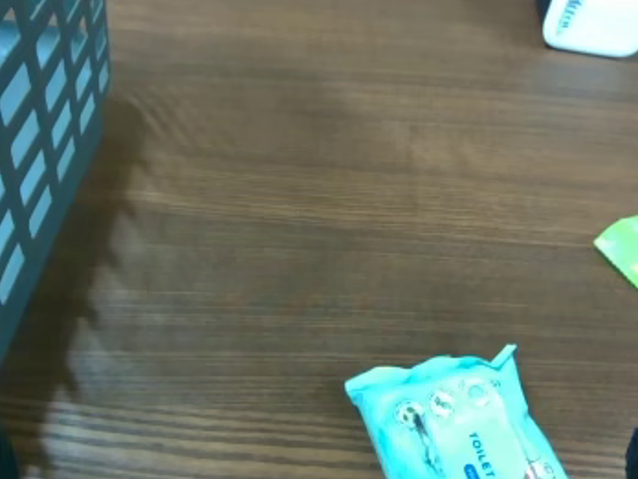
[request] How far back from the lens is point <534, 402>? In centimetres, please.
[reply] 29.5
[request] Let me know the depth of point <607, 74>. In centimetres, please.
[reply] 48.6
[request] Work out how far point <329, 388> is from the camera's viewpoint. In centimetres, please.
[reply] 29.0
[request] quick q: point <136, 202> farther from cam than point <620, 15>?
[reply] Nope.
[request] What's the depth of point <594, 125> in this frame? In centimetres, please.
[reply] 44.2
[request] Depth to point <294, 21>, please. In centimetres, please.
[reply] 49.2
